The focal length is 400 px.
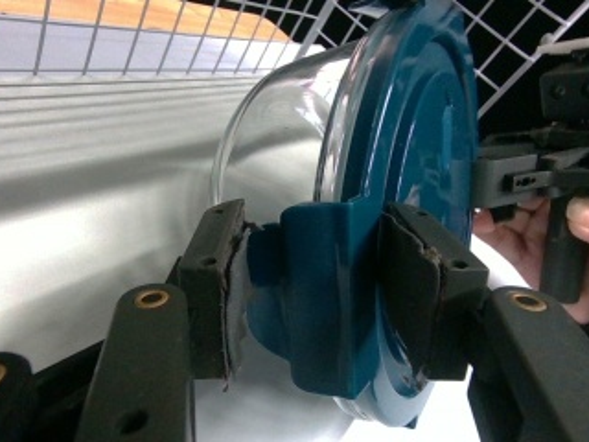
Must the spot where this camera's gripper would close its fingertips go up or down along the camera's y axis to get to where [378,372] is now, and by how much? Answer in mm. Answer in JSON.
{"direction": "down", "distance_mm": 35}

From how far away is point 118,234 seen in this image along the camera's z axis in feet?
0.517

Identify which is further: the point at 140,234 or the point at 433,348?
the point at 140,234

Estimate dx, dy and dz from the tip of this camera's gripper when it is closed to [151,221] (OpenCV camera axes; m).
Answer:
(-0.067, -0.007, 0.057)

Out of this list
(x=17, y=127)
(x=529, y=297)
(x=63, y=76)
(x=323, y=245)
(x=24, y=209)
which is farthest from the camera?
(x=63, y=76)

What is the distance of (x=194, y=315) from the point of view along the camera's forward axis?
0.073 m

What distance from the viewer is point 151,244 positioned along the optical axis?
164 millimetres

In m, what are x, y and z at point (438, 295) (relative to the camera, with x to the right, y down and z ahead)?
(0.026, 0.013, 0.073)

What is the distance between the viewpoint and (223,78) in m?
0.300

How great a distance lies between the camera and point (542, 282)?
10.43 inches

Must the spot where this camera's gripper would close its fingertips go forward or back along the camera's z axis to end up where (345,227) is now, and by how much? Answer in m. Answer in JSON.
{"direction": "back", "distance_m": 0.023}

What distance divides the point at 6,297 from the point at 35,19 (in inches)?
7.31

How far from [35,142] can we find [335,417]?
0.175 m

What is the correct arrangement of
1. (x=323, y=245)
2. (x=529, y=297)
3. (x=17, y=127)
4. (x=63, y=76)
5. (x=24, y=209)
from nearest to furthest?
(x=529, y=297) < (x=323, y=245) < (x=24, y=209) < (x=17, y=127) < (x=63, y=76)

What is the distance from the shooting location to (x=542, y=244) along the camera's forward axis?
26.2 cm

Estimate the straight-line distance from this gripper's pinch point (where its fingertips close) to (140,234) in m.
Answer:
0.085

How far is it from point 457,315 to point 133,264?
0.399 ft

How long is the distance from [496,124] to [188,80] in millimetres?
528

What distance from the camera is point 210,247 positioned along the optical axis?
0.081 m

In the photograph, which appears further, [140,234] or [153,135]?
[153,135]

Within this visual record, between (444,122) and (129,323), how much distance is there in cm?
15.6

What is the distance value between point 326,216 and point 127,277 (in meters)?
0.093

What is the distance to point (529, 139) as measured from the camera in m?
0.259

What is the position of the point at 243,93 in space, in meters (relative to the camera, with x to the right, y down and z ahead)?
(-0.038, -0.096, 0.299)

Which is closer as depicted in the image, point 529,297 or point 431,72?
point 529,297

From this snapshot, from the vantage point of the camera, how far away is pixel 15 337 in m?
0.115

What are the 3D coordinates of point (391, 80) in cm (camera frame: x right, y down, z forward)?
(2.5, -3.6, 10.4)
